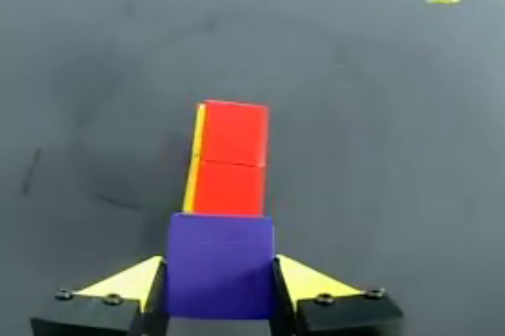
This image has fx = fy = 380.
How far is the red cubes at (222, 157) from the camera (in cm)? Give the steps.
Actual size: about 3.4 cm
Edges: (194, 155), (266, 162)
Size in the image = sqrt((266 - 194)^2 + (162 - 155)^2) = 72 px
Distance from the camera = focal length * actual size / size in the image = 380 * 3.4 / 72 = 17.9 cm
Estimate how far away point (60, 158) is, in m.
0.289
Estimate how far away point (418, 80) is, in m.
0.337
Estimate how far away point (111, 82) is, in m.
0.318
